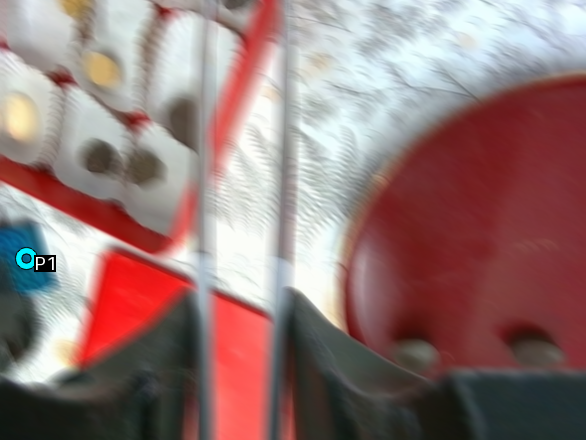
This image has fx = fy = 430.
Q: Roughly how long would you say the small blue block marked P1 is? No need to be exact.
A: 7 centimetres
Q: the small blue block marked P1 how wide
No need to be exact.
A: 4 centimetres
